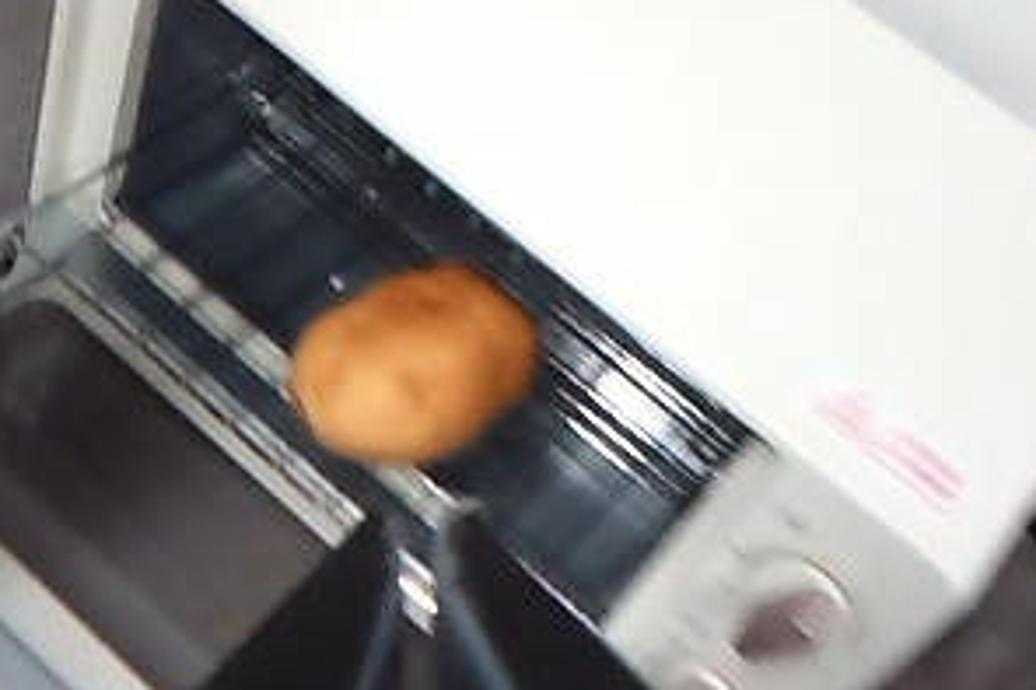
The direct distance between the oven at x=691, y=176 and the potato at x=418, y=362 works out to 11 cm.
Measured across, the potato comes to 8 cm.
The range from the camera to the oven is 50 cm.
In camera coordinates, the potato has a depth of 52 cm.
